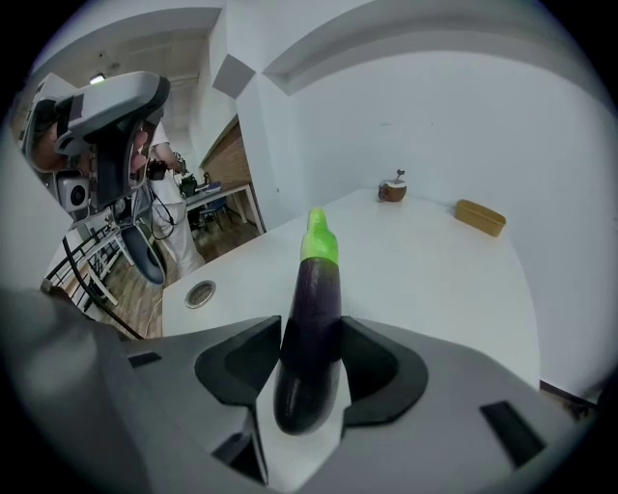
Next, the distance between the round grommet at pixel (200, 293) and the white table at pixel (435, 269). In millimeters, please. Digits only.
448

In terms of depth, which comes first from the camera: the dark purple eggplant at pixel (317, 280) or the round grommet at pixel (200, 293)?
dark purple eggplant

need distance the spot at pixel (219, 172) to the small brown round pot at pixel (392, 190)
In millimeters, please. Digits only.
3780

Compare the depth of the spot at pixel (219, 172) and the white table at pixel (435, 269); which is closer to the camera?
white table at pixel (435, 269)

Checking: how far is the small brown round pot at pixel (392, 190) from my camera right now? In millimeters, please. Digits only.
457

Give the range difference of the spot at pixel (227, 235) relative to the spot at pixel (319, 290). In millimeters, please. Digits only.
2443

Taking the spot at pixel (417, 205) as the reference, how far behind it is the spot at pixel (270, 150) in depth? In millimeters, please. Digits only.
368

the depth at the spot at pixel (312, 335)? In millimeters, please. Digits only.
92

